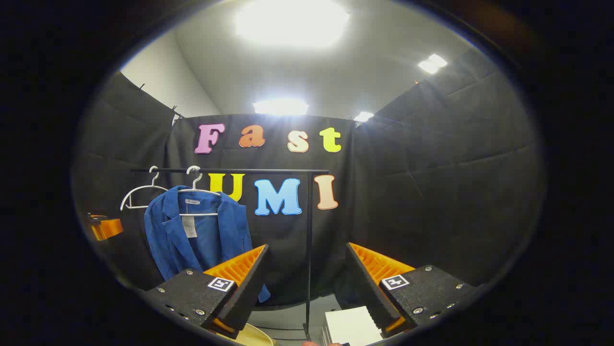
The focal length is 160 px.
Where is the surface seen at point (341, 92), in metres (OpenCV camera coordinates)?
(0.644, -1.844, 2.492)

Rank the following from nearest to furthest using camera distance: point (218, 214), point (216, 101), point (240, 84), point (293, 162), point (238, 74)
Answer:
point (218, 214), point (293, 162), point (238, 74), point (240, 84), point (216, 101)

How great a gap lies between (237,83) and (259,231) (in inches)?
107.22

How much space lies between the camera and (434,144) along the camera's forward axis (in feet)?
1.76

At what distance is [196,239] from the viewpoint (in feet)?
1.30

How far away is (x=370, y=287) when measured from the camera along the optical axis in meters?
0.07

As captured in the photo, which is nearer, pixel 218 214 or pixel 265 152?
pixel 218 214

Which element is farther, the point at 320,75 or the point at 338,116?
the point at 338,116

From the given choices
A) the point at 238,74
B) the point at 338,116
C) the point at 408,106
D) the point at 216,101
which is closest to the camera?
the point at 408,106

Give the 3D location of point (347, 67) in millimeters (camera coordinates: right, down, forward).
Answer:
(604, -1927, 1759)

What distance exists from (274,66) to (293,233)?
253.6 cm

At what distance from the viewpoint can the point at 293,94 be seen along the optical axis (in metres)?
2.64

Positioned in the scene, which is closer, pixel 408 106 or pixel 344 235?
pixel 408 106

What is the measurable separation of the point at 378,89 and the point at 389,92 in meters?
0.28

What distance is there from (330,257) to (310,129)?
50.80 inches

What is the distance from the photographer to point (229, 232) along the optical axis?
46.7 centimetres

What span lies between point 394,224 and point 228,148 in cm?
140.8

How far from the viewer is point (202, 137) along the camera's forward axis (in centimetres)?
111.9

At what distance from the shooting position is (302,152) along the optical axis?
1.29 meters

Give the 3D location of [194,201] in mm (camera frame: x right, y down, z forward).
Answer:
(-399, 96, 426)

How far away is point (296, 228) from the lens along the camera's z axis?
1.11 meters

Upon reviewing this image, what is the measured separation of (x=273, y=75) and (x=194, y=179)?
2.18 meters

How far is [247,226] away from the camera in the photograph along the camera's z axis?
1.805ft
